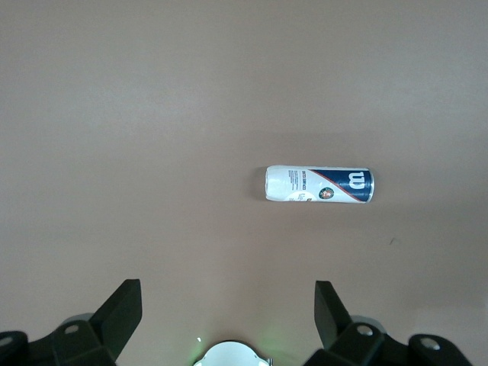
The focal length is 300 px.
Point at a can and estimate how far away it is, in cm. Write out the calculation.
Location: (288, 183)
Opposite edges: (265, 182), (373, 185)
Span in pixels = √((373 − 265)² + (185 − 182)²) = 108 px
Real span ≈ 22.0 cm
Depth = focal length × real span ÷ span in pixels = 300 × 22.0 ÷ 108 = 61.1 cm
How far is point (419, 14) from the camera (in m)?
0.60
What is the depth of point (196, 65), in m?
0.61
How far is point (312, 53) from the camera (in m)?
0.61
